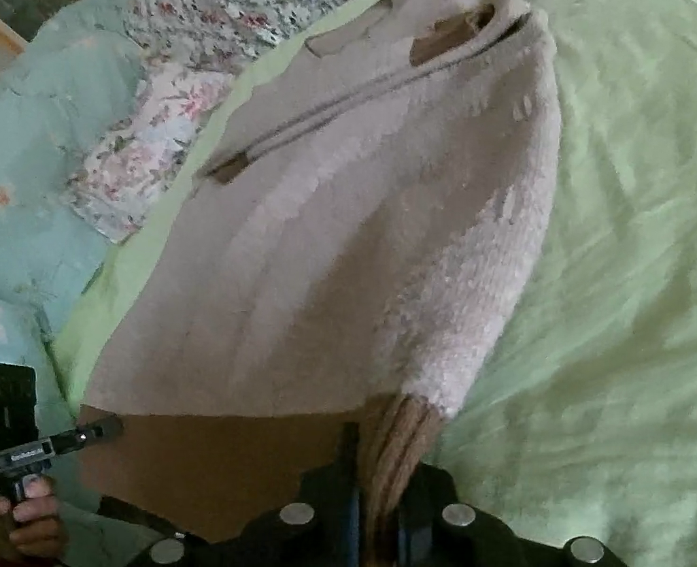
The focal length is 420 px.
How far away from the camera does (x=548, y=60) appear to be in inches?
7.17

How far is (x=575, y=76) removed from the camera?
165 millimetres

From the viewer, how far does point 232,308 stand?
0.260 metres

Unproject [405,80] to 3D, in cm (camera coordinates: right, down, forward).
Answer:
(4.4, -16.6, 31.0)

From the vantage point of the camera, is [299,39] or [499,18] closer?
[499,18]

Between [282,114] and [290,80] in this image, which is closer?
[282,114]

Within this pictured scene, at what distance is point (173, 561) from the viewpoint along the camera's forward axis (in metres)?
0.059

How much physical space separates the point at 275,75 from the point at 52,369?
61.9cm

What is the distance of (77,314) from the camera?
0.652 metres

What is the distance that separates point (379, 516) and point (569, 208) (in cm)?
11.1

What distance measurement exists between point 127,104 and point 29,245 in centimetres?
37.4

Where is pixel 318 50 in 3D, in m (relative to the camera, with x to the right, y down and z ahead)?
(-0.046, -0.332, 0.527)

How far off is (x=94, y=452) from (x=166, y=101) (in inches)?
27.74

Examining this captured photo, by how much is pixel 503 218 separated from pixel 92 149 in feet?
2.893

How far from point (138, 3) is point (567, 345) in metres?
1.035

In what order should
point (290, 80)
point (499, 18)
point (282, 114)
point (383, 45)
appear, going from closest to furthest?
point (499, 18), point (383, 45), point (282, 114), point (290, 80)

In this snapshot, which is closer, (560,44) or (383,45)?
(560,44)

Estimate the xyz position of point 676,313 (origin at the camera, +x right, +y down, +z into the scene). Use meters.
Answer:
(0.080, 0.005, 0.079)

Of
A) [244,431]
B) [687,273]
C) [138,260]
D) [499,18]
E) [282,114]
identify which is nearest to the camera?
[687,273]

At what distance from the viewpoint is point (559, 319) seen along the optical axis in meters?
0.105

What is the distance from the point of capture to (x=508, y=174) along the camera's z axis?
13.6 centimetres

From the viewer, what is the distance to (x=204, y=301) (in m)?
0.284

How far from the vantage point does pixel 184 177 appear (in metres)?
0.680
